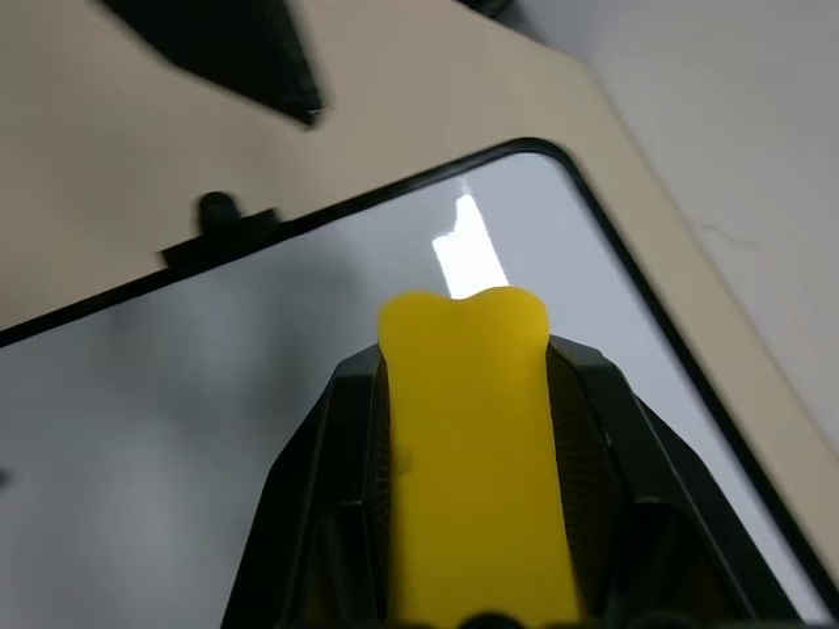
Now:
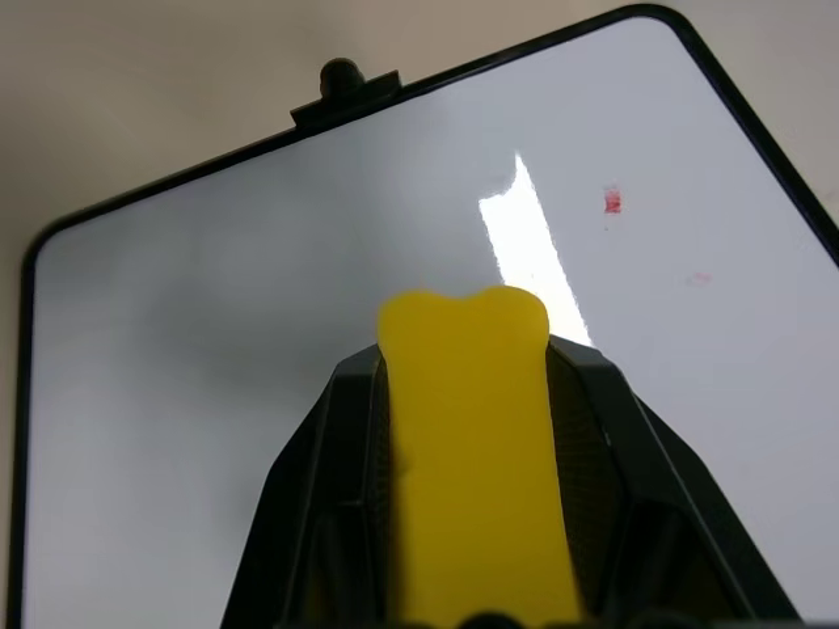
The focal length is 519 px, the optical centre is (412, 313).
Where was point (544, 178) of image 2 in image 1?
hidden
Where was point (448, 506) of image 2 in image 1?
moved
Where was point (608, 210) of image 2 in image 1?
hidden
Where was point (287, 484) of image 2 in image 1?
on the gripper
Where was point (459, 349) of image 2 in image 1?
moved
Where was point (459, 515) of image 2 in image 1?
moved
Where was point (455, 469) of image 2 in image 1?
moved
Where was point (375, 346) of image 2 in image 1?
on the gripper
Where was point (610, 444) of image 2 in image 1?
on the gripper
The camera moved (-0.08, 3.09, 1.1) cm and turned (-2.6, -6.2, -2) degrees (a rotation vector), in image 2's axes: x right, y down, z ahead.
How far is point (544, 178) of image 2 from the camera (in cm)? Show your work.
Same point in image 1: hidden, so can't triangulate
Depth by eye ≈ 13.5 cm
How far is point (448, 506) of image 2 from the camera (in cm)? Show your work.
Same point in image 1: it moved, so can't triangulate
Depth by eye ≈ 8.0 cm
